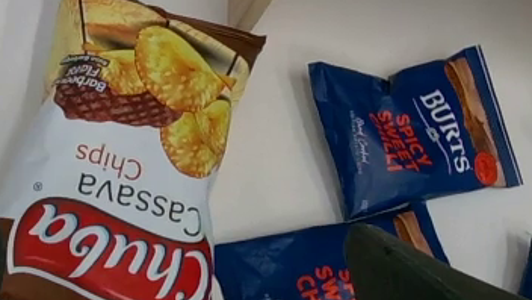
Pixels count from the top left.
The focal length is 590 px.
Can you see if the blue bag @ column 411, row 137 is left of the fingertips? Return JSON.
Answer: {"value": false}
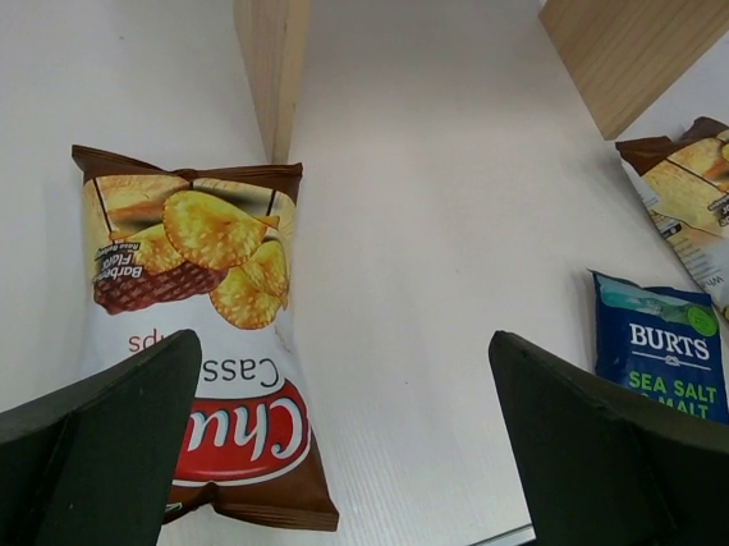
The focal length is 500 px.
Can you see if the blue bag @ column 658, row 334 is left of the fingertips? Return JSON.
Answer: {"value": false}
